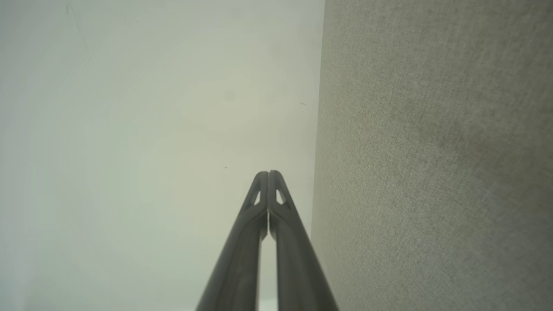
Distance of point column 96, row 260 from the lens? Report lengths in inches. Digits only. 21.2
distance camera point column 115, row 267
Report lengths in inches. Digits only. 21.9
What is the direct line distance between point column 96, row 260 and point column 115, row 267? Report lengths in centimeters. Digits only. 4.9
